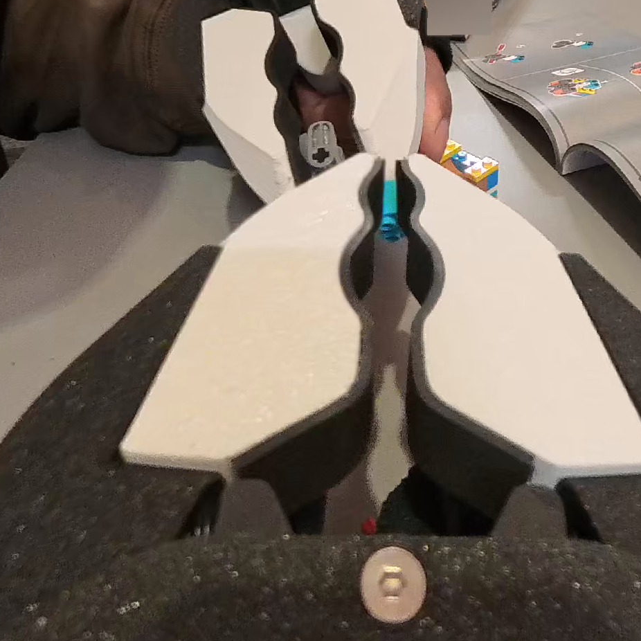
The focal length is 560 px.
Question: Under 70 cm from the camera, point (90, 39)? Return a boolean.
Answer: True

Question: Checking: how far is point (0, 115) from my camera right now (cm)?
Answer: 35.1 cm

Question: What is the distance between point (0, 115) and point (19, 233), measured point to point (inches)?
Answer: 4.0 in

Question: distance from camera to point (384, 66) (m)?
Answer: 0.151 m

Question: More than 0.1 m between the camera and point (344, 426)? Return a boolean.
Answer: False

